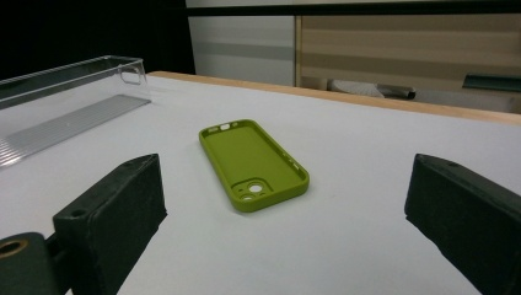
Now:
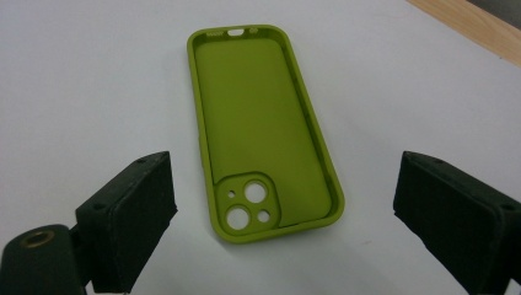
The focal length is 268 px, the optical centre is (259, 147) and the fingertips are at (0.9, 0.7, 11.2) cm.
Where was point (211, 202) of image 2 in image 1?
[229, 194]
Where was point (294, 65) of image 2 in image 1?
[263, 133]
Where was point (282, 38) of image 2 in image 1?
[252, 124]
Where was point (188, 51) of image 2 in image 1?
[200, 139]
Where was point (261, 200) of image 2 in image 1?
[259, 190]
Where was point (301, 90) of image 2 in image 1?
[271, 141]
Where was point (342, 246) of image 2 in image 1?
[317, 199]
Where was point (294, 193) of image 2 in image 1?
[279, 181]
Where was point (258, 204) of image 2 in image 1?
[258, 192]
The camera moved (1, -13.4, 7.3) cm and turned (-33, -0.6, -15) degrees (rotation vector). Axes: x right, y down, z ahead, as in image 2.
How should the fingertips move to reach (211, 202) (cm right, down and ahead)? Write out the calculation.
Match in image 1: (229, 194)
Lens distortion: small
Corrected for the turn = (229, 194) rotated by (33, 0.6, 15) degrees = (239, 25)
Shift in y = 25 - 202 = -177 px
Pixels from centre = 25 - 147 = -122 px
Depth = (focal length * move down - pixels from centre * move ahead) / shift = (268 * (-13.4) - (-122) * 7.3) / (-177) = (-3591.2 - (-890.6)) / (-177) = -2700.6 / (-177) = 15.3 cm
Right of the camera = (x - centre x) * depth / focal length = (211 - 259) * 15.3 / 268 = -2.7 cm
Down from the camera = (y - centre y) * depth / focal length = (202 - 147) * 15.3 / 268 = 3.1 cm
Offset = (right, down, depth) - fingertips = (-2.7, 3.1, 15.3) - (0.9, 0.7, 11.2) = (-3.6, 2.4, 4.1) cm
Between the fingers? no
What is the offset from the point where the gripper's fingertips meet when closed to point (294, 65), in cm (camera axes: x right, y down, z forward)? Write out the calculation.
Match in image 1: (263, 133)
Lens distortion: small
Corrected for the turn = (263, 133) rotated by (33, 0.6, 15) degrees = (295, -43)
Shift in y = -43 - 65 = -108 px
Pixels from centre = -43 - 147 = -190 px
Depth = (focal length * move down - pixels from centre * move ahead) / shift = (268 * (-13.4) - (-190) * 7.3) / (-108) = (-3591.2 - (-1387)) / (-108) = -2204.2 / (-108) = 20.4 cm
Right of the camera = (x - centre x) * depth / focal length = (294 - 259) * 20.4 / 268 = 2.7 cm
Down from the camera = (y - centre y) * depth / focal length = (65 - 147) * 20.4 / 268 = -6.2 cm
Offset = (right, down, depth) - fingertips = (2.7, -6.2, 20.4) - (0.9, 0.7, 11.2) = (1.8, -6.9, 9.2) cm
Between the fingers? no
